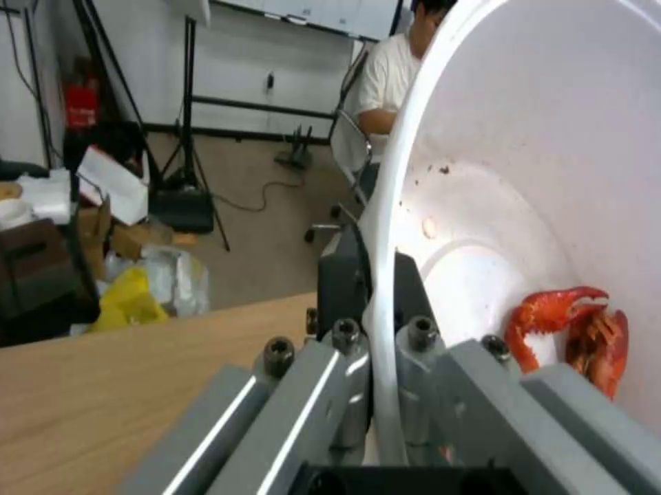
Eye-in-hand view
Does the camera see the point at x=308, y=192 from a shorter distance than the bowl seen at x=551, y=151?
no
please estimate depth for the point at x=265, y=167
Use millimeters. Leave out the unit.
2777
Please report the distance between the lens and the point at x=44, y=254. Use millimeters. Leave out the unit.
729
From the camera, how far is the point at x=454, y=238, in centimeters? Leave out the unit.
20.7
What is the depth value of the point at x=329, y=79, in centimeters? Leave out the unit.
298.0
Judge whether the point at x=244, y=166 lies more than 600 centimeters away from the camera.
no
